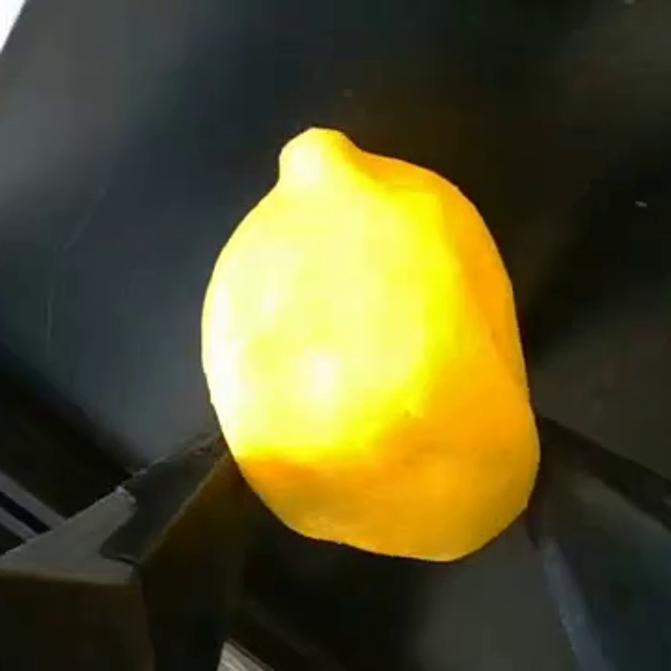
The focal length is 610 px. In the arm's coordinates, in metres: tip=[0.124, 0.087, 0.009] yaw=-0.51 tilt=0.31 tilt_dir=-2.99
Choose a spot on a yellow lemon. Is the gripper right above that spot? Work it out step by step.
Yellow lemon: pixel (368, 336)
Where the gripper would land: (409, 384)
Gap right in the image ≈ 0.000 m
Gap up in the image ≈ 0.035 m
Image right, in the arm's axes = (cos(yaw), sin(yaw)) = (cos(-0.51), sin(-0.51)) = (0.873, -0.488)
Image up, in the arm's axes = (-sin(yaw), cos(yaw)) = (0.488, 0.873)
Move = gap right × image right + gap up × image up = 0.000 × (0.873, -0.488) + 0.035 × (0.488, 0.873) = (0.017, 0.031) m
Target = tip + move = (0.124, 0.087) + (0.017, 0.031) = (0.141, 0.118) m
Length of the move = √(0.017² + 0.031²) = 0.035 m
Lined up (within 0.02 m)? 0.035 ≥ 0.02, so no
